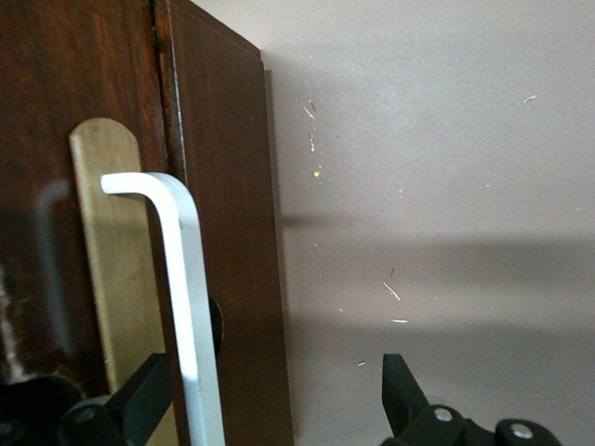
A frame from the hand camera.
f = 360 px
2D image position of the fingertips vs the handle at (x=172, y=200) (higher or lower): lower
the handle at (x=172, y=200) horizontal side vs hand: left
